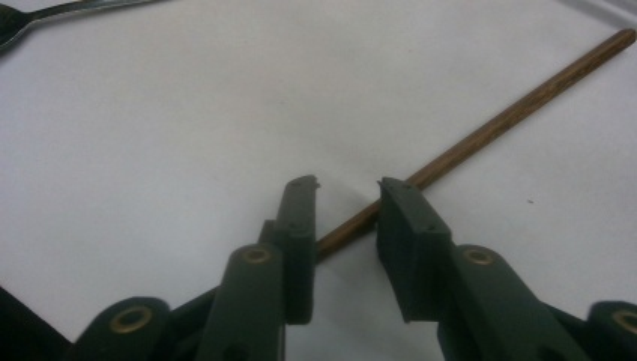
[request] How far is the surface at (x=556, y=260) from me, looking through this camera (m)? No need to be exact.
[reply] 0.11 meters
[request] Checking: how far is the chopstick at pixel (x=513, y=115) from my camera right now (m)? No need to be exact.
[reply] 0.13 meters
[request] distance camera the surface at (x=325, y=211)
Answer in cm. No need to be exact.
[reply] 12 centimeters
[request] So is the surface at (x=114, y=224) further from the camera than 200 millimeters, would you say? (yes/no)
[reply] No
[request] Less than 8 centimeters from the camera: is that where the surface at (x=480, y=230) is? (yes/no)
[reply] No
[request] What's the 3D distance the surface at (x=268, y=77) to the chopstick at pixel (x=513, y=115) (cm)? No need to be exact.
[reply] 10 centimeters
